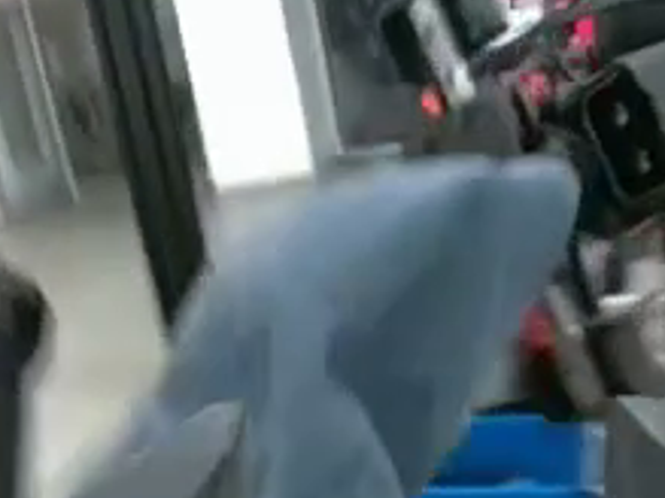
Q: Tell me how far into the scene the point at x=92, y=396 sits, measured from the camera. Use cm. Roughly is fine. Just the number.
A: 394
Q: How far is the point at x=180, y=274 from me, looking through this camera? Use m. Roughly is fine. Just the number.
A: 0.68
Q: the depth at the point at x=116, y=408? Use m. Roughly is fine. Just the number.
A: 3.81
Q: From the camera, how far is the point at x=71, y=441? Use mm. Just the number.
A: 3583
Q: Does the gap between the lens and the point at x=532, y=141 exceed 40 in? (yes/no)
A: No.
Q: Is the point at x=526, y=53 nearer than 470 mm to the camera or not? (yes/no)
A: Yes.
